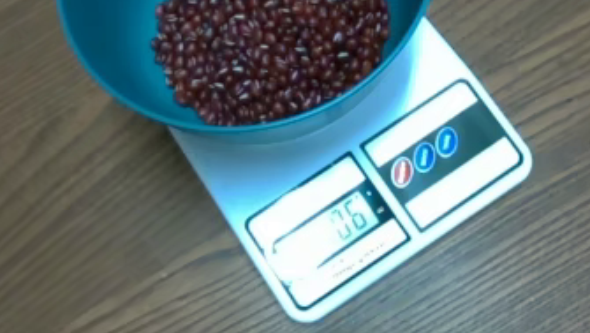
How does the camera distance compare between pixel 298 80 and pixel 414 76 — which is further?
pixel 414 76

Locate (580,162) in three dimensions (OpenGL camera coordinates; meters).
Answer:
(0.155, 0.002, -0.309)

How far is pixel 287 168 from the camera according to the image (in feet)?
0.996

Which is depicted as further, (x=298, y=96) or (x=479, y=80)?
(x=479, y=80)

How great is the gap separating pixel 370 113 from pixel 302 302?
10.5 centimetres

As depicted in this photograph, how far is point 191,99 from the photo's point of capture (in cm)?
29.6

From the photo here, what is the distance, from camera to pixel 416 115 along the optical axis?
0.305 metres

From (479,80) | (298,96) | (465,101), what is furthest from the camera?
(479,80)

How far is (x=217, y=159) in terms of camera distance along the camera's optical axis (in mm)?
309

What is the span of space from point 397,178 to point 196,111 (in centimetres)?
10.9

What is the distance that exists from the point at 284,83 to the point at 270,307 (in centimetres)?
11.8

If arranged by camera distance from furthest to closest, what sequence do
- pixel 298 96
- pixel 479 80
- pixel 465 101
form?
1. pixel 479 80
2. pixel 465 101
3. pixel 298 96

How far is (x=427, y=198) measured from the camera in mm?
296

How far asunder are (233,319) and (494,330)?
0.136 m

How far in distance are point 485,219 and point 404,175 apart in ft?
0.168

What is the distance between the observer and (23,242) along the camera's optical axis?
1.087ft

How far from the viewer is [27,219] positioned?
335mm

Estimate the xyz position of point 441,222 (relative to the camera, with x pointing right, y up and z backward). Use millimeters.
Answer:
(75, -29, -293)

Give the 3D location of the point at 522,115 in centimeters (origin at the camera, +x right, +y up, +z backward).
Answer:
(12.8, 2.9, -32.1)

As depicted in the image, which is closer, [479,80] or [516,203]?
[516,203]

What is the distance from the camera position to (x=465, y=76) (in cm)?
30.9

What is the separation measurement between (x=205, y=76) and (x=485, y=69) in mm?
160

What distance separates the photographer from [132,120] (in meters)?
0.347
